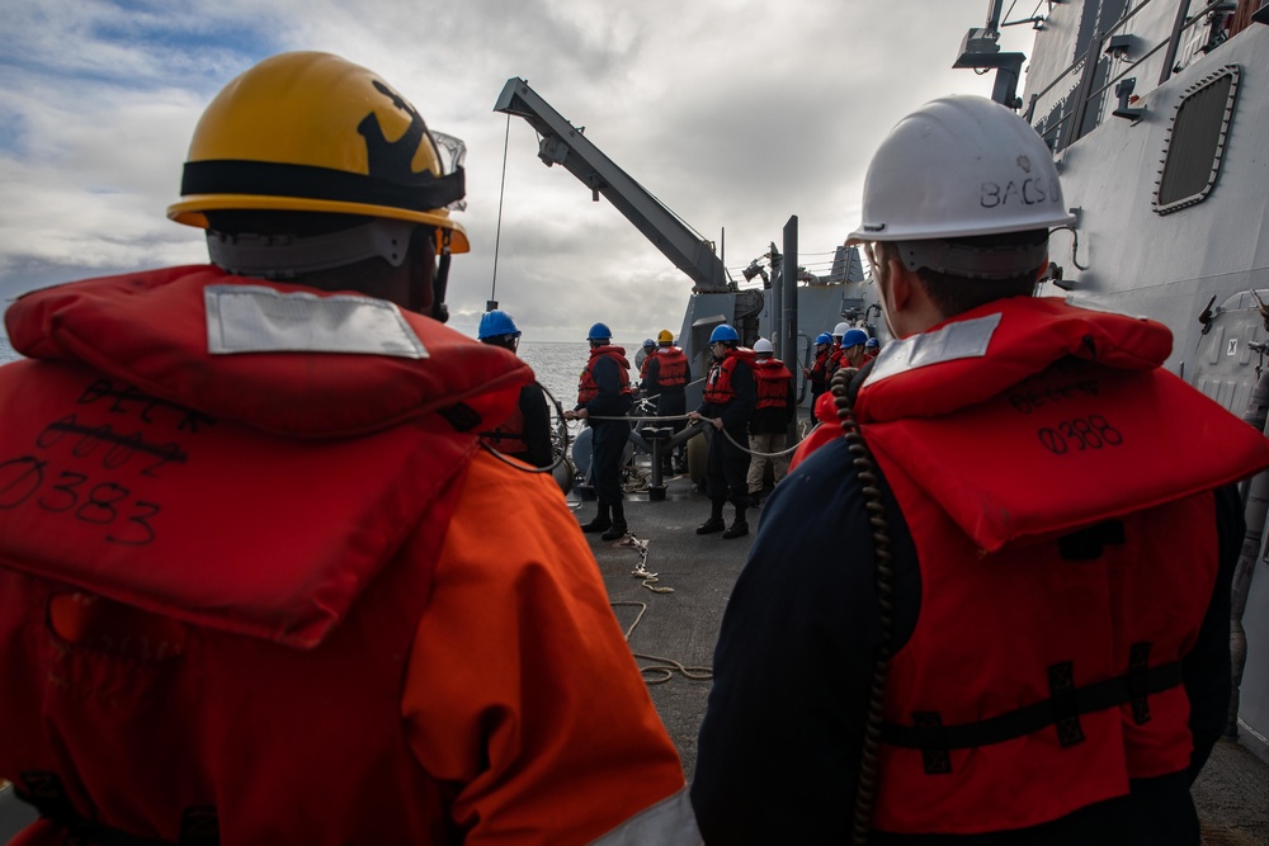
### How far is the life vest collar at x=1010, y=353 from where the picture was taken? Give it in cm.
I'd say 93.2 cm.

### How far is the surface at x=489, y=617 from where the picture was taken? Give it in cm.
I'd say 79.3 cm.

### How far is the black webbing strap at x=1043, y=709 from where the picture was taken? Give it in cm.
I'd say 96.3 cm.

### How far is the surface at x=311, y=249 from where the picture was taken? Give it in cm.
I'd say 91.2 cm.

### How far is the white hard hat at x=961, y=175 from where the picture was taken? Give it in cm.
I'd say 112.2 cm.

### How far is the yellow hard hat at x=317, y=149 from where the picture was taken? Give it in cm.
I'd say 91.9 cm.

